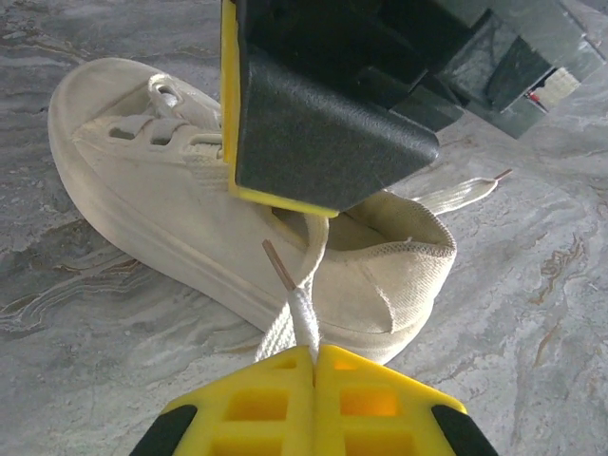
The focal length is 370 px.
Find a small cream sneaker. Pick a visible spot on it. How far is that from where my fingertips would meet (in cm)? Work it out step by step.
Where the fingertips would meet: pixel (313, 368), depth: about 9.3 cm
Small cream sneaker: pixel (136, 137), depth: about 18.6 cm
Forward = object depth - fingertip depth = 18.6 - 9.3 = 9.3 cm
Right of the fingertips: about -8.8 cm
Down from the fingertips: about -8.1 cm
Straight-line distance = sqrt(forward^2 + right^2 + down^2) = sqrt(9.3^2 + (-8.8)^2 + (-8.1)^2) = 15.2 cm
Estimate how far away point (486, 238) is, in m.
0.254
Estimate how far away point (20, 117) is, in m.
0.254
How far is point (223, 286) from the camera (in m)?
0.179
